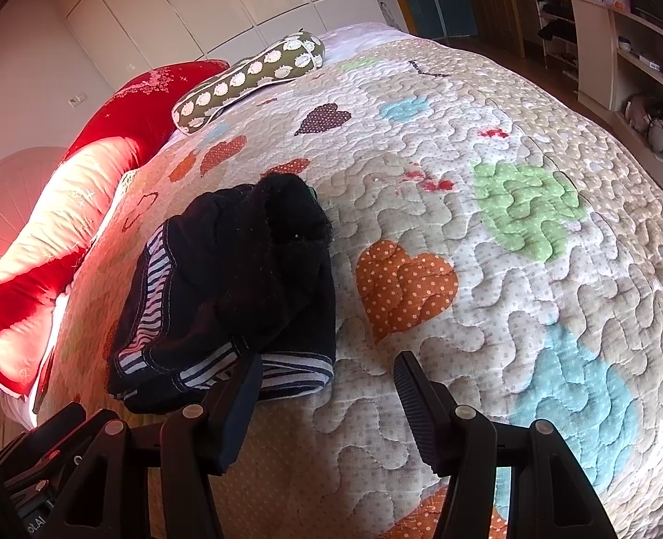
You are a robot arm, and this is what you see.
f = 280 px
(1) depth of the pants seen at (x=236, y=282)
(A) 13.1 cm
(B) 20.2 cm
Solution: A
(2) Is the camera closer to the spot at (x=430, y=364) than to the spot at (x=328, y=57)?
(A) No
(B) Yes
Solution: B
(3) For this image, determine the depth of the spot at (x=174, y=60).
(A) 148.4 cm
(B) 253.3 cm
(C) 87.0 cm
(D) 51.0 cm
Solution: A
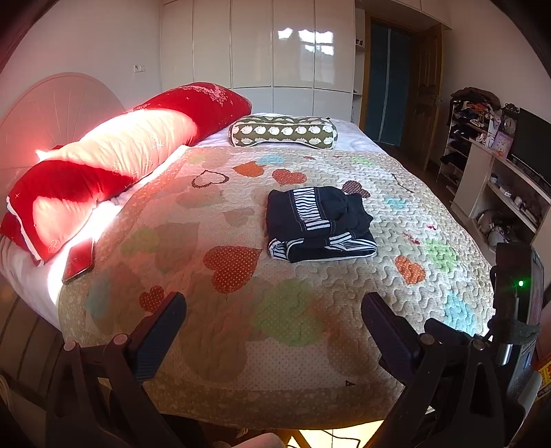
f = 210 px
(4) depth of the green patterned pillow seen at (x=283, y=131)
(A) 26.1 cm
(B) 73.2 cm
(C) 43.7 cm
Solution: B
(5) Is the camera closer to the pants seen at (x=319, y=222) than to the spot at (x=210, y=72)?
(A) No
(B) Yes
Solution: B
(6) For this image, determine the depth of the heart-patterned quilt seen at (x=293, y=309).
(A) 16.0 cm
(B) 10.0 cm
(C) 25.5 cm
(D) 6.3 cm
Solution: C
